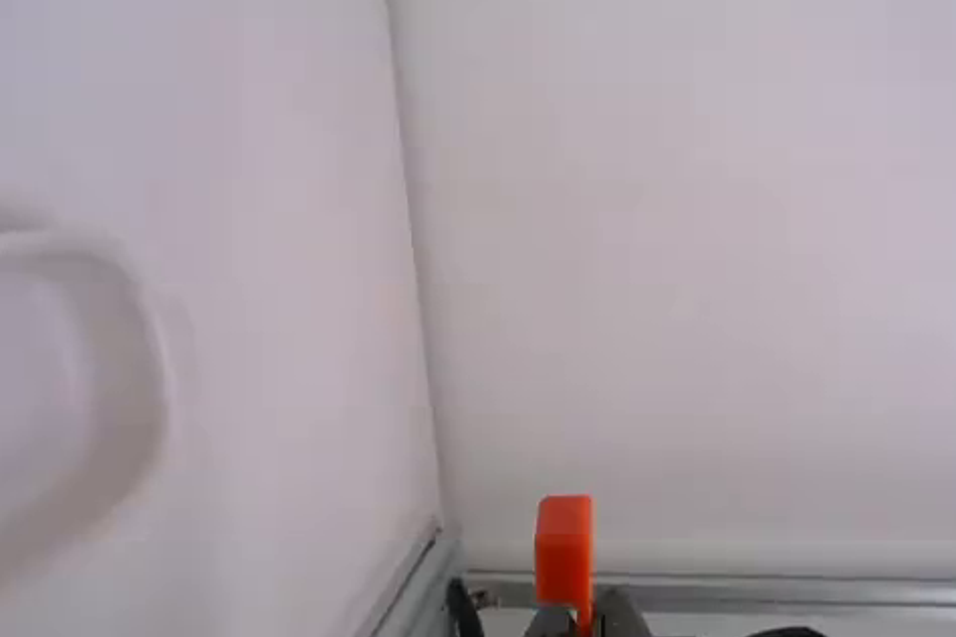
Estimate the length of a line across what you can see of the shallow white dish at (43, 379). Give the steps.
Real size ≈ 14.3 cm
Edge pixels: (42, 232), (42, 547)
Size in the image = 547 − 232 = 315 px
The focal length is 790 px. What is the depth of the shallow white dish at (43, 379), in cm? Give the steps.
Distance = focal length × real size / size in the image = 790 × 14.3 / 315 = 35.9 cm
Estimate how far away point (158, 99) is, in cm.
47.7
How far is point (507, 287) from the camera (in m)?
0.935
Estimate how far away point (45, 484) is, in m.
0.378
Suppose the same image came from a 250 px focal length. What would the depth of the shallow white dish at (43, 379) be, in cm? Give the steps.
Distance = focal length × real size / size in the image = 250 × 14.3 / 315 = 11.3 cm
